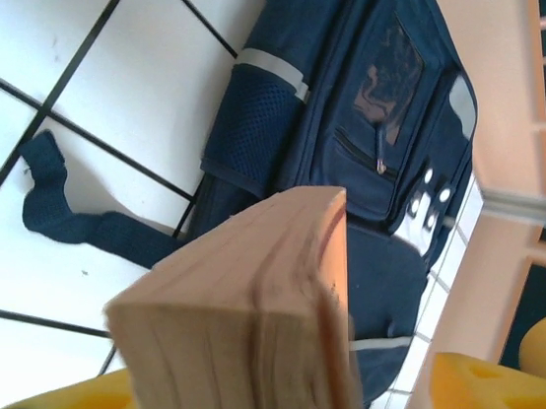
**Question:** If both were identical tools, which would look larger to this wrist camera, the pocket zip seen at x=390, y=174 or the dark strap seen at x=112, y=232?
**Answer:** The dark strap.

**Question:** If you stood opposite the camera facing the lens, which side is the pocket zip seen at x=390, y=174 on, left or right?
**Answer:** Left.

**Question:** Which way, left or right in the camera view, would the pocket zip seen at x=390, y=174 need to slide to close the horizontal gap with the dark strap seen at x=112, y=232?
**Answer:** Left.

